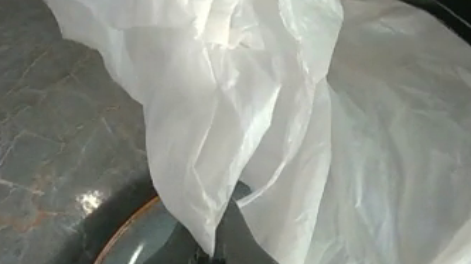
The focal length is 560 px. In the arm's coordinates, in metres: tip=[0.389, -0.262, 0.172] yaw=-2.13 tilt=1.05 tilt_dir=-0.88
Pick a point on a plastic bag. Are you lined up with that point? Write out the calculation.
Plastic bag: pixel (187, 13)
Spot straight below the gripper: (70, 201)
Error right in the picture ≈ -0.015 m (measured in the arm's xy plane; from this camera angle, the point appears right of the landing spot)
Error up in the picture ≈ 0.047 m
Picture right, in the arm's axes = (cos(yaw), sin(yaw)) = (cos(-2.13), sin(-2.13)) = (-0.531, -0.848)
Picture up, in the arm's axes = (-sin(yaw), cos(yaw)) = (0.848, -0.531)
Move = error right · picture right + error up · picture up = -0.015 · (-0.531, -0.848) + 0.047 · (0.848, -0.531) = (0.048, -0.012) m
Goal = tip + move = (0.389, -0.262) + (0.048, -0.012) = (0.437, -0.274) m
Length of the move = √(0.048² + (-0.012)²) = 0.049 m
Lined up (within 0.02 m)? 0.049 ≥ 0.02, so no
